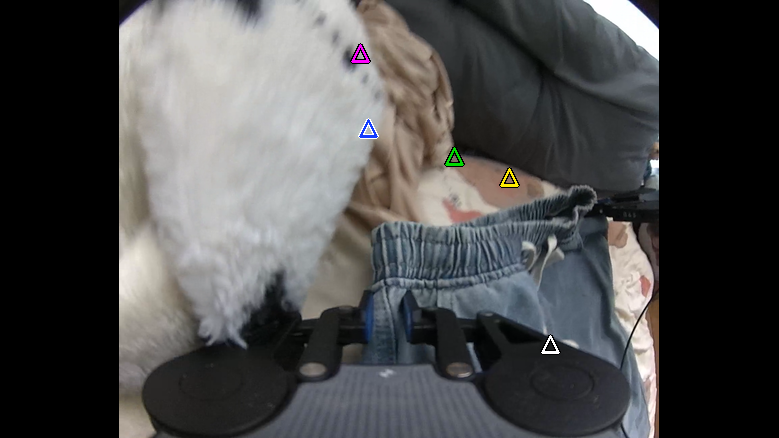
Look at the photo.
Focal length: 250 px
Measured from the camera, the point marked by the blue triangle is 12.8 cm away.
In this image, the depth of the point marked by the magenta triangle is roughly 11.1 cm.
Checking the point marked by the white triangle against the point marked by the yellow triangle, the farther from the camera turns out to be the point marked by the yellow triangle.
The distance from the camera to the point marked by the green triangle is 36.4 cm.
